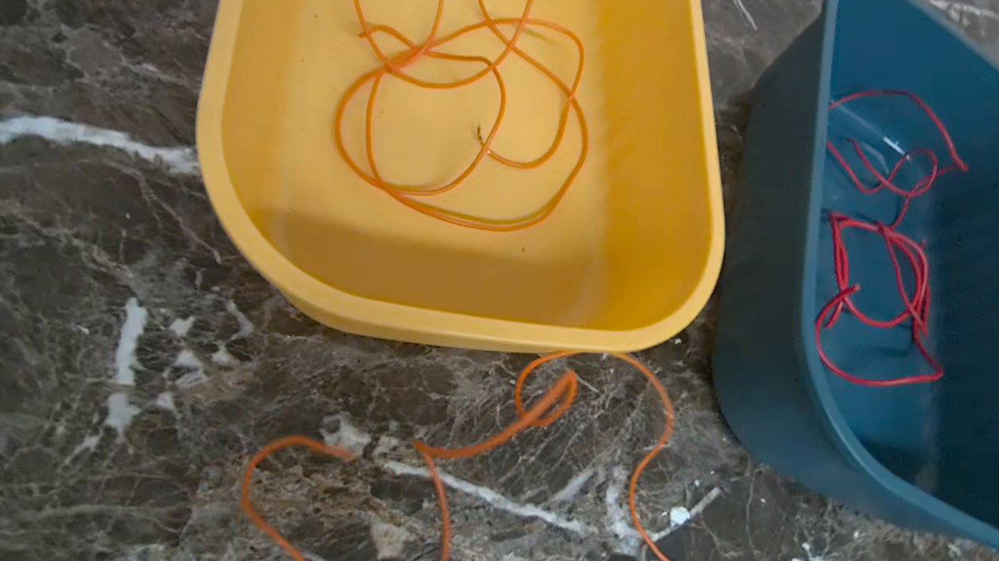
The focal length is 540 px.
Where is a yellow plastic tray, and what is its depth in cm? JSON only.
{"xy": [598, 280], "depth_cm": 23.0}
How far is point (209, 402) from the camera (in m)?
0.18
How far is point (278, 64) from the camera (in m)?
0.20
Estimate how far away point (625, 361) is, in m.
0.23
